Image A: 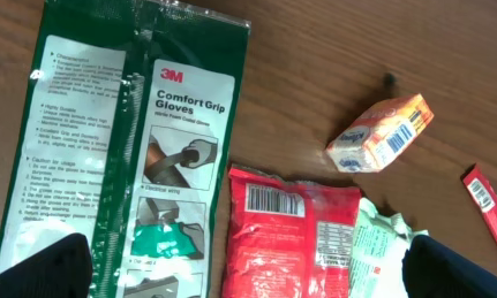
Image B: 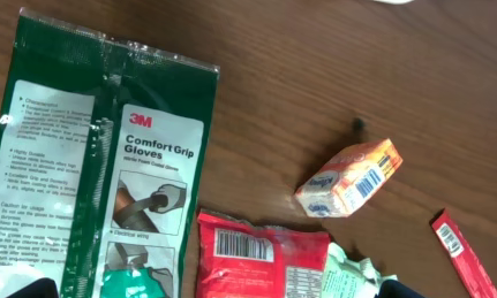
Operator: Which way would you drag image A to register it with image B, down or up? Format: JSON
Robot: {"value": "down"}
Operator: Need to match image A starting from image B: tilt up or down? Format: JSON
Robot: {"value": "down"}
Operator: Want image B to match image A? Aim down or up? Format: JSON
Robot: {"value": "down"}
